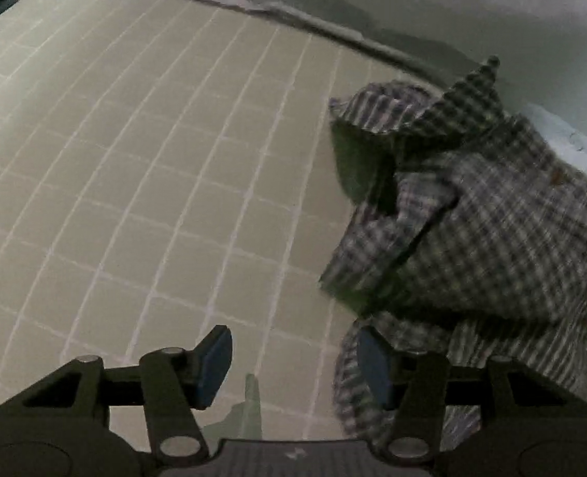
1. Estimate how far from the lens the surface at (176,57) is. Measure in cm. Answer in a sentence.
From where the picture was taken, the surface at (176,57) is about 33.6 cm away.
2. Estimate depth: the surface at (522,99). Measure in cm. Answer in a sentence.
The surface at (522,99) appears at a camera distance of 44.2 cm.
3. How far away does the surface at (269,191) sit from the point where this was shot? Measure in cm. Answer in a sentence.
The distance from the camera to the surface at (269,191) is 30.0 cm.
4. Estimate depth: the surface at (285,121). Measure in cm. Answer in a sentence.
From where the picture was taken, the surface at (285,121) is about 33.9 cm away.
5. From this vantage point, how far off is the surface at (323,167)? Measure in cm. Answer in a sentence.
The scene depth at the surface at (323,167) is 32.5 cm.
